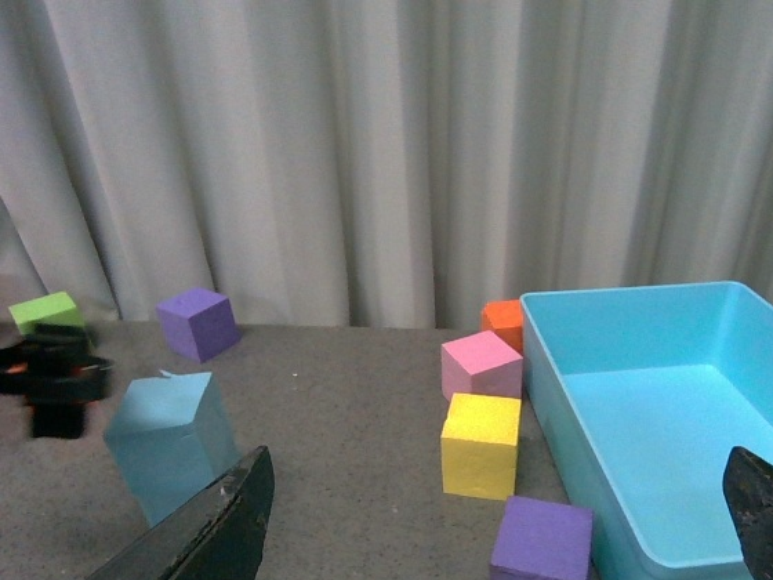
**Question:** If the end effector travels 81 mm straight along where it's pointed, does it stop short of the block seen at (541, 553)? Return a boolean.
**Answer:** True

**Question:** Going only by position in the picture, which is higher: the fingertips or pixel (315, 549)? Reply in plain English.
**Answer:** The fingertips are higher in the picture.

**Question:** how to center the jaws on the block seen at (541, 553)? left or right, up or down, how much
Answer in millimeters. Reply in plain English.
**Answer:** 52 mm to the right and 211 mm down should do it.

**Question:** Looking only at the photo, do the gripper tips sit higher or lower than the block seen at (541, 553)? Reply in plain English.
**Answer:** In the photo, the gripper tips appear higher than the block seen at (541, 553).

